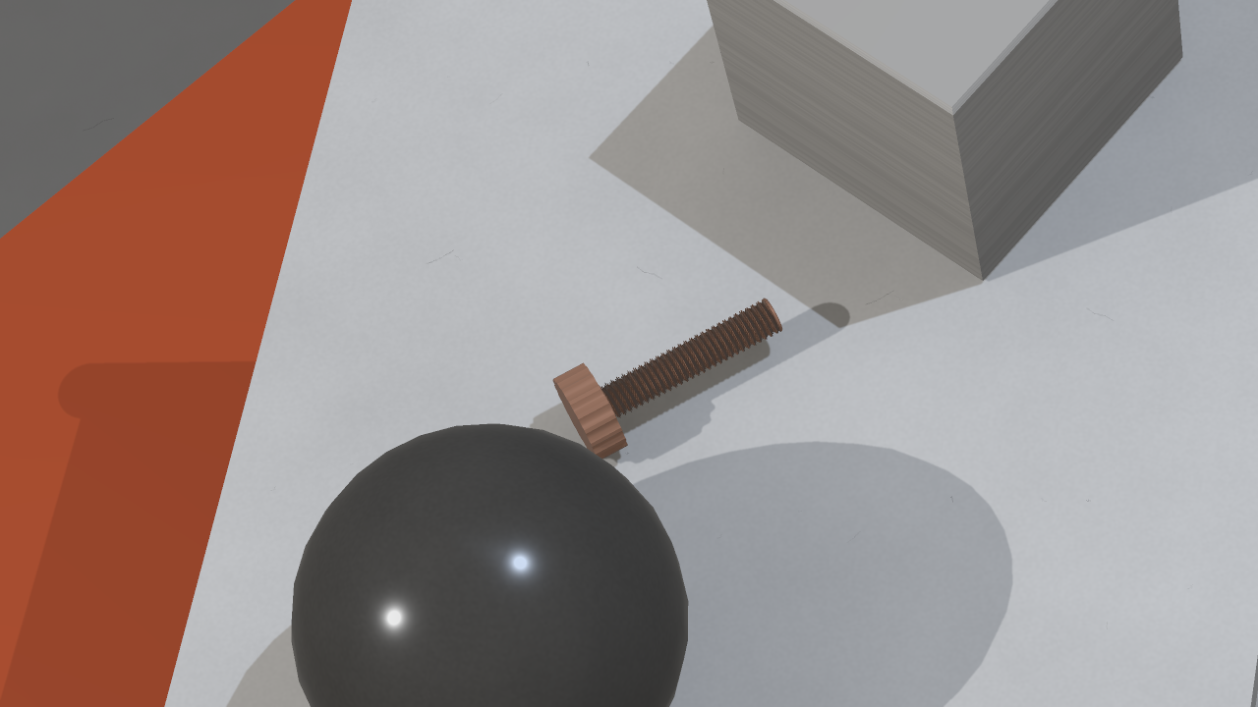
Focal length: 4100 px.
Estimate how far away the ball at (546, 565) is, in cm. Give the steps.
True size ~ 5.3 cm
Opposite edges: (300, 565), (679, 565)
Size in pixels = 679 - 300 = 379 px
Depth = focal length * true size / size in pixels = 4100 * 5.3 / 379 = 57.3 cm
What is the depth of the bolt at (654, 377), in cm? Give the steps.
True size ~ 3.6 cm
Opposite edges: (572, 422), (775, 313)
Size in pixels = sqrt((775 - 572)**2 + (422 - 313)**2) = 230 px
Depth = focal length * true size / size in pixels = 4100 * 3.6 / 230 = 64.2 cm
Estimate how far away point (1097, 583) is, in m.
0.60
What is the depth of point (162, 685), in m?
0.95
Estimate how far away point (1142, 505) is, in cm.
60.9
